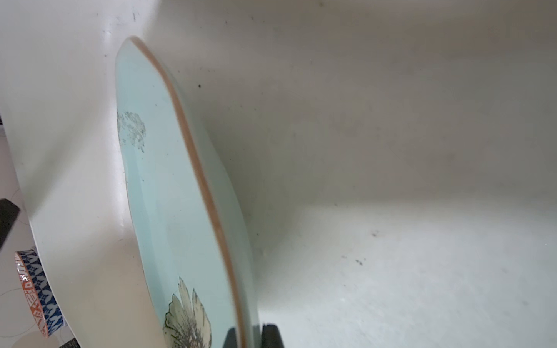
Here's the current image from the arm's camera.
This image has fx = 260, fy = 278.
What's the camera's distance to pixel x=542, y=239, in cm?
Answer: 8.1 cm
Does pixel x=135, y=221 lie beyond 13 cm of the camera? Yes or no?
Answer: yes
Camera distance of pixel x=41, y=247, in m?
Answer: 0.254 m
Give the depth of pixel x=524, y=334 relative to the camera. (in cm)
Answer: 8.8 cm
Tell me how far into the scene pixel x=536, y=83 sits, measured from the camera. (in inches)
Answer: 3.0 in
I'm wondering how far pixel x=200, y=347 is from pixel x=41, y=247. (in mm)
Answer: 233 mm
